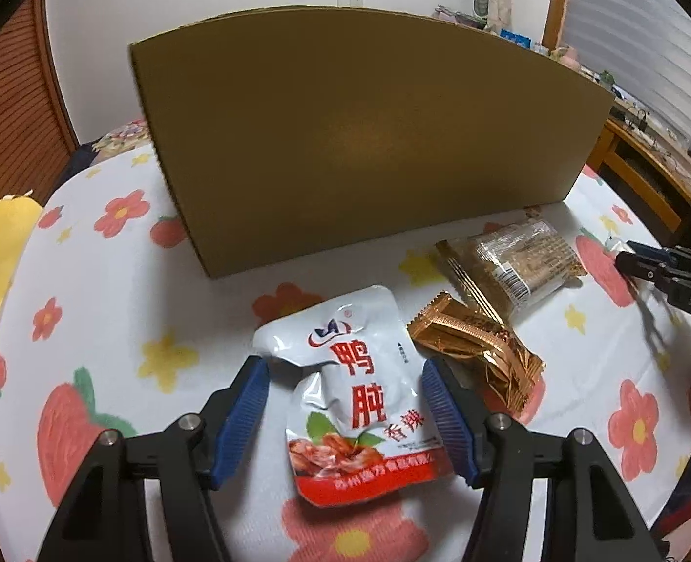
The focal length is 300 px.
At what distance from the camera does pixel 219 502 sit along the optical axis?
3.40 inches

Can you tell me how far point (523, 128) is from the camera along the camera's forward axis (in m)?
0.14

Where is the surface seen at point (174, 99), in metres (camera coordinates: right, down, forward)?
(-0.056, -0.060, 0.073)

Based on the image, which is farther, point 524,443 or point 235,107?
point 235,107

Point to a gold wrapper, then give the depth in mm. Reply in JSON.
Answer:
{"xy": [479, 346], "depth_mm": 118}

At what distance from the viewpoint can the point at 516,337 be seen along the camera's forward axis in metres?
0.12

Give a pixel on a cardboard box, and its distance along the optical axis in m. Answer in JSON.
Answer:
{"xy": [352, 141], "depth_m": 0.114}

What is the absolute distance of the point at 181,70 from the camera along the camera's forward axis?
0.218 ft

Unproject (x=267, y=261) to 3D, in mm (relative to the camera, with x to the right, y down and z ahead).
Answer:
(-42, -10, 156)

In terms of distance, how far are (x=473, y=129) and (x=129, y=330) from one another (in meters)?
0.21

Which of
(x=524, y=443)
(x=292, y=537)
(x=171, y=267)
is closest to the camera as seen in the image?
(x=524, y=443)

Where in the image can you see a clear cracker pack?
[513, 263]

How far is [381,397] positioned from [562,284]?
0.500ft

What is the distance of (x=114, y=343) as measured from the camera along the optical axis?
122 millimetres

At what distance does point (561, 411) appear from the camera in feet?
0.37

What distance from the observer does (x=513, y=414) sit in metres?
0.11

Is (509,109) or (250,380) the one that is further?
(509,109)

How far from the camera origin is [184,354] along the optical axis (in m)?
0.12

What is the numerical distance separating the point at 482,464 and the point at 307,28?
0.444 ft

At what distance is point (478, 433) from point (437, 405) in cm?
2.6
